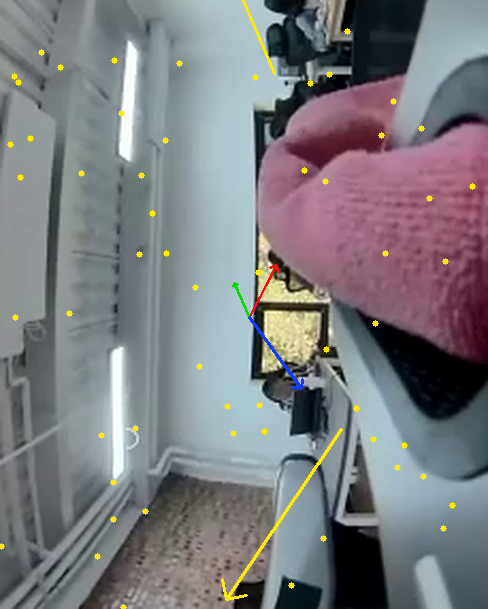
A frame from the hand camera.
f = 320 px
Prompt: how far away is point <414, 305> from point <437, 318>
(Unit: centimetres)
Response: 0.6

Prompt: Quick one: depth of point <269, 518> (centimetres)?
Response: 336.3

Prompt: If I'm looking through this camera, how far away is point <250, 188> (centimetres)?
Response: 346.1

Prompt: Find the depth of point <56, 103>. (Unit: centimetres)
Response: 169.3

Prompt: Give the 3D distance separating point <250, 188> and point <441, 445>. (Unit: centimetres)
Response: 364.5

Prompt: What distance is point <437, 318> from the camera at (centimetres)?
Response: 7.3

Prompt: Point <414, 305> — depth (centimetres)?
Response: 7.6

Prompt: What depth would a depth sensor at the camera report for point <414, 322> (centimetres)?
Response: 7.9

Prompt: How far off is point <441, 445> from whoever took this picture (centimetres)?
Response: 6.2

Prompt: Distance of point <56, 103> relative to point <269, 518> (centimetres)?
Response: 440.2

